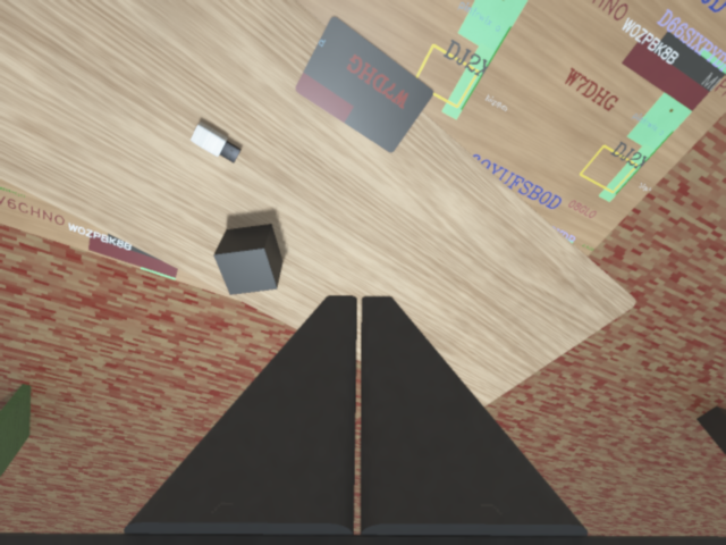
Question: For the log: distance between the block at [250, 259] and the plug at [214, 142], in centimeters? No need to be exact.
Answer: 9 cm

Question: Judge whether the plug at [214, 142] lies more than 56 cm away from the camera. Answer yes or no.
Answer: No

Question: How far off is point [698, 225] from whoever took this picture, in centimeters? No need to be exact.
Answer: 142 cm

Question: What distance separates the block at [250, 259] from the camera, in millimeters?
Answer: 317 mm

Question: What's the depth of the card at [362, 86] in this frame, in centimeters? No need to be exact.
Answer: 28 cm

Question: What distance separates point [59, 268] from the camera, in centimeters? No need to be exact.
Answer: 142 cm

